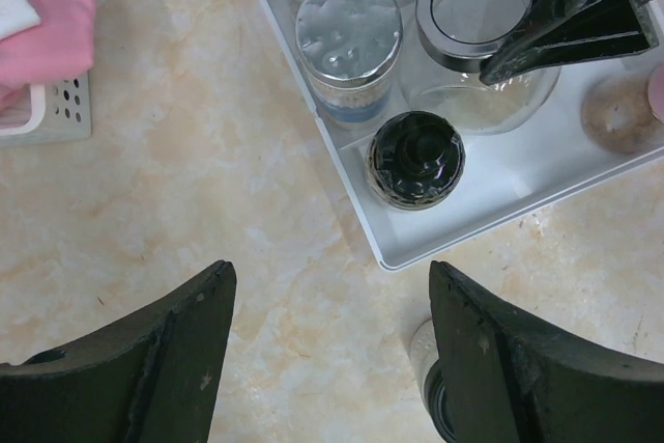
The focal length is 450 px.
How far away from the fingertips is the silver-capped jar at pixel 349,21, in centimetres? 14.7cm.
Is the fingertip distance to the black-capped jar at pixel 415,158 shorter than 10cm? No.
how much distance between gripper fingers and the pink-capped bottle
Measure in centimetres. 27.6cm.
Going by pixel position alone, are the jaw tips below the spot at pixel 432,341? No.
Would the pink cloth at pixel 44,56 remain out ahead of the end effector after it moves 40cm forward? No.
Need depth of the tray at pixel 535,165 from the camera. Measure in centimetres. 37.6cm.
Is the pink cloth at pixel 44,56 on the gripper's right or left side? Left.
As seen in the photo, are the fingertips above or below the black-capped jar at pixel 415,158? Below.
